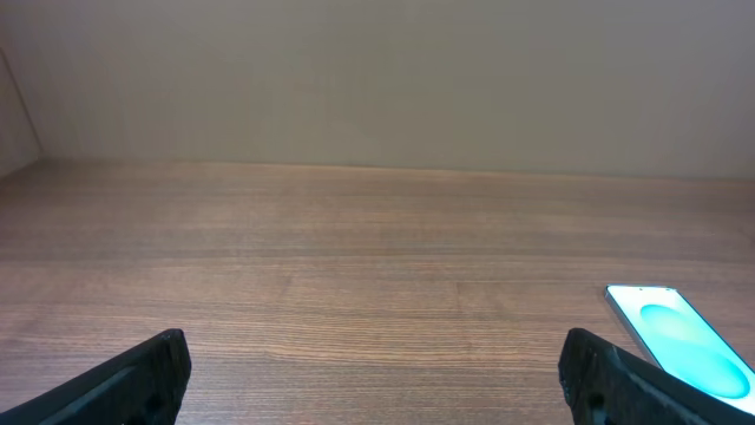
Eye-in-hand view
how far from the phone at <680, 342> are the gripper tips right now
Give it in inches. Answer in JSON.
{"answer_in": 13.5}
